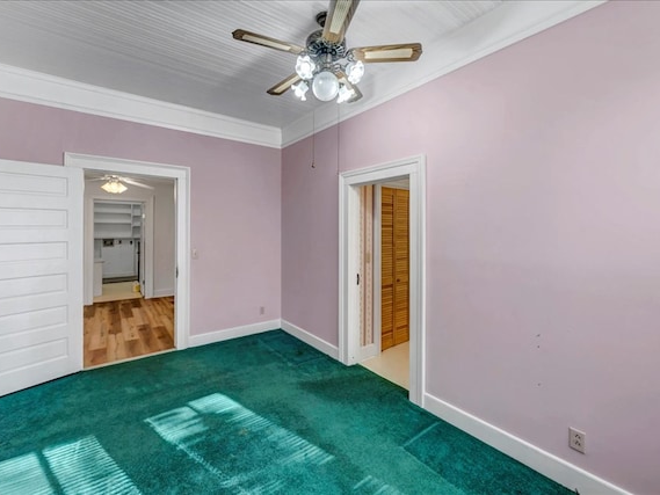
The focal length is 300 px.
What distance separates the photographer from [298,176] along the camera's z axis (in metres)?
4.07

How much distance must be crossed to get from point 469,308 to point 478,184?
894mm

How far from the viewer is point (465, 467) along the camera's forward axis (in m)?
1.92

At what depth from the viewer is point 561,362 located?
185cm

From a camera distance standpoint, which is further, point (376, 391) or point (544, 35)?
point (376, 391)

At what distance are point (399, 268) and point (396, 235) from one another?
43 cm

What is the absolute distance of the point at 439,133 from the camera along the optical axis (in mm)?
2425

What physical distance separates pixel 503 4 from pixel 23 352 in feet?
15.5

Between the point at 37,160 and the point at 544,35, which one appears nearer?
the point at 544,35

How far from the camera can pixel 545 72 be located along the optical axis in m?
1.88

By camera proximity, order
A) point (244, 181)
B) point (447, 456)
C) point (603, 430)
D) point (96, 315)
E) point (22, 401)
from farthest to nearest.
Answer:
point (96, 315) > point (244, 181) > point (22, 401) > point (447, 456) > point (603, 430)

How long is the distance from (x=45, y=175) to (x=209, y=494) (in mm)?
3064

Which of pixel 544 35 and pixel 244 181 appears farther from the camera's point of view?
pixel 244 181

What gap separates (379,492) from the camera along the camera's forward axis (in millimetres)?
1725

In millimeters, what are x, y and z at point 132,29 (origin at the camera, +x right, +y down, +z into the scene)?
(-1458, -1606, 2178)

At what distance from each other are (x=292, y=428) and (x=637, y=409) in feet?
6.58

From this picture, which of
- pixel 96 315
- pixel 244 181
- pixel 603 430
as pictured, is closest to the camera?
pixel 603 430

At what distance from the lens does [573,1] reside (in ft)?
5.74

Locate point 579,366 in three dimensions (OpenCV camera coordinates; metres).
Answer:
(1.40, 0.67, 1.78)

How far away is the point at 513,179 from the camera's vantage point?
2.03 meters

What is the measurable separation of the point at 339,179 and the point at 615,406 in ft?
8.90

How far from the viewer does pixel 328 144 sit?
3526 millimetres

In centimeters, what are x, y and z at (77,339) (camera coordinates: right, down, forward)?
(-258, 93, 298)
